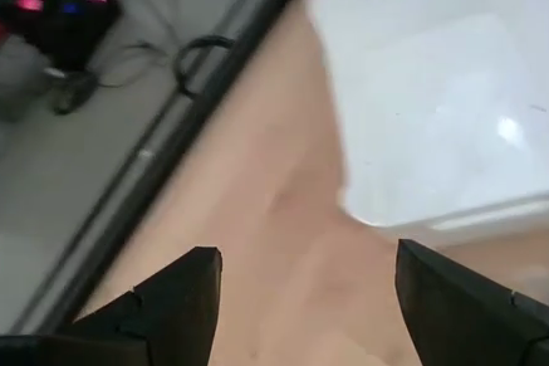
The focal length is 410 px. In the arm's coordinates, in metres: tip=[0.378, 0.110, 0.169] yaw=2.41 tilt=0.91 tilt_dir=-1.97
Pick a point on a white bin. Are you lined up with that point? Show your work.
White bin: at (491, 116)
Spot straight below the gripper: (396, 337)
Gap right in the image: about 0.085 m
Gap up in the image: about 0.136 m
Image right, in the arm's axes = (cos(yaw), sin(yaw)) = (cos(2.41), sin(2.41)) = (-0.744, 0.668)
Image up, in the arm's axes = (-sin(yaw), cos(yaw)) = (-0.668, -0.744)
Move = gap right * image right + gap up * image up = 0.085 * (-0.744, 0.668) + 0.136 * (-0.668, -0.744) = (-0.154, -0.044) m
Goal = tip + move = (0.378, 0.110) + (-0.154, -0.044) = (0.224, 0.066) m
Distance to move = sqrt((-0.154)^2 + (-0.044)^2) = 0.160 m
Lined up (within 0.02 m)? 0.160 >= 0.02, so no
